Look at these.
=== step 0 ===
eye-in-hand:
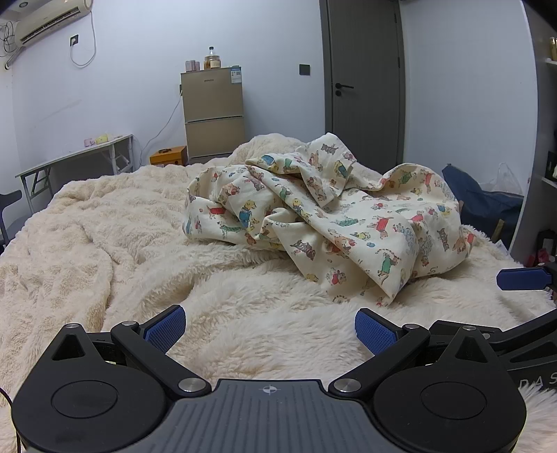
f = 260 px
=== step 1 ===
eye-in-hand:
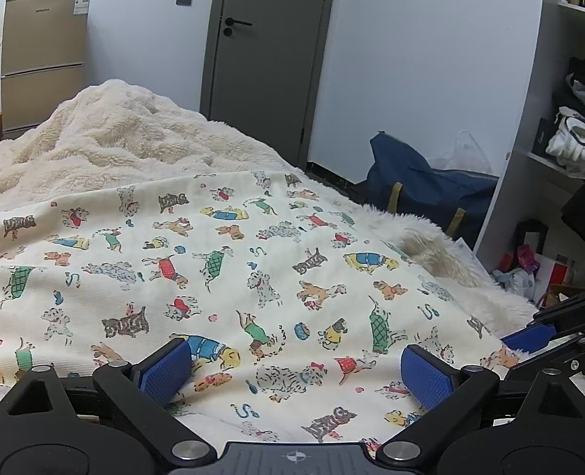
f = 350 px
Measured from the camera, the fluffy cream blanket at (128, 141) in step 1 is 0.51 m away.
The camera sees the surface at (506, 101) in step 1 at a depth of 1.42 m.
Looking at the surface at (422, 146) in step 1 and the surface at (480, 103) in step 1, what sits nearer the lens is the surface at (480, 103) in step 1.
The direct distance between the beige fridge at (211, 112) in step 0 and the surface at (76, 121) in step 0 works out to 1.31 m.
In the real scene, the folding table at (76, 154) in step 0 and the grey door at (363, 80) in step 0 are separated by 2.45 m, point to point.
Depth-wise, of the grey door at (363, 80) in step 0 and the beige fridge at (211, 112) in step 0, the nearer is the beige fridge.
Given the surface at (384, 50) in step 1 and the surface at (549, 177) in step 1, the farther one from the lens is the surface at (384, 50) in step 1.
